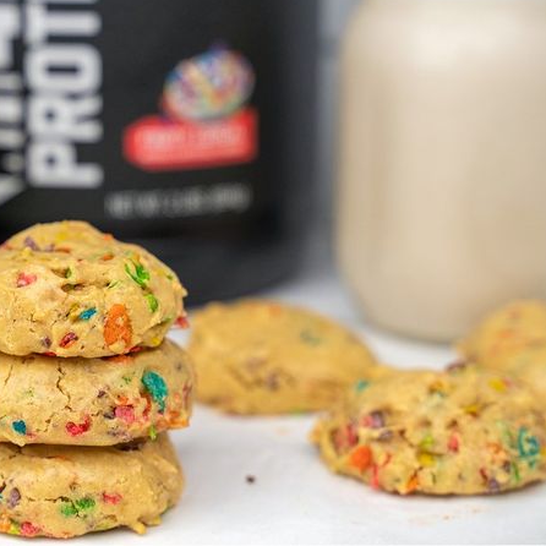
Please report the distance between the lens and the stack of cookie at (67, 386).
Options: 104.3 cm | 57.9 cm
57.9 cm
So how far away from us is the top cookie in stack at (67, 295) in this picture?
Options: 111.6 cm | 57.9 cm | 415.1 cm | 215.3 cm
57.9 cm
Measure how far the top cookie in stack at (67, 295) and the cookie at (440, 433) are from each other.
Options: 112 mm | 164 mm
112 mm
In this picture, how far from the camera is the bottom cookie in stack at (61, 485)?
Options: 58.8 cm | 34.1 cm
58.8 cm
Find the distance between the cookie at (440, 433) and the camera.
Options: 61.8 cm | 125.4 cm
61.8 cm
